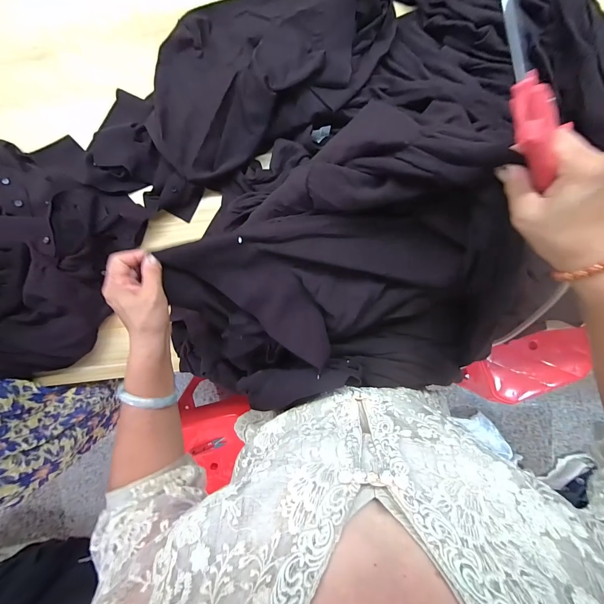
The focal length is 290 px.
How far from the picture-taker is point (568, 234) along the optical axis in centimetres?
24.1

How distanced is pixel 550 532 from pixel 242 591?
211 mm

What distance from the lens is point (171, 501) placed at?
309mm

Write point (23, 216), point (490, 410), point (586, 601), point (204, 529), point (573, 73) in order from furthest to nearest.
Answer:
1. point (490, 410)
2. point (23, 216)
3. point (573, 73)
4. point (204, 529)
5. point (586, 601)

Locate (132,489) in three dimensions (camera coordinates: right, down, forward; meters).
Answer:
(-0.189, 0.208, 0.320)

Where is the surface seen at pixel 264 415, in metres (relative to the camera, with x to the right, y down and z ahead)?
(-0.063, 0.194, 0.490)

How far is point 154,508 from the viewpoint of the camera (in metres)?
0.29

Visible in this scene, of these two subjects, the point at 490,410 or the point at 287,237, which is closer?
the point at 287,237

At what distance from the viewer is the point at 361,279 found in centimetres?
37.5

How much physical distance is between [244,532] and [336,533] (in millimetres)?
72

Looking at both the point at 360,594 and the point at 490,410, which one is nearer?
the point at 360,594

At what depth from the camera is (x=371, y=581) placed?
18.0cm

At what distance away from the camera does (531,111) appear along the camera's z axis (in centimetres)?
21.4

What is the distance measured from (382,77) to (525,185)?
1.174ft

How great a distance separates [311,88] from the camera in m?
0.49

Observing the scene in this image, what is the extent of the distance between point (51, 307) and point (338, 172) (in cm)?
56.9

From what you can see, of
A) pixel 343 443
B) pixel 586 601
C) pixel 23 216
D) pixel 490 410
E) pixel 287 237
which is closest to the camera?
pixel 586 601

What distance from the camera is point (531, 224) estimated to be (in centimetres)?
25.8

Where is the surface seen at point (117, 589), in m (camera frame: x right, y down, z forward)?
(-0.139, 0.216, 0.216)

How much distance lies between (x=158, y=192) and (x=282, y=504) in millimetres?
543

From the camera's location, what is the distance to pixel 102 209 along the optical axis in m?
0.53

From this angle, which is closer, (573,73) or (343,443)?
(343,443)

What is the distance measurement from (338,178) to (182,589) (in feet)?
1.25
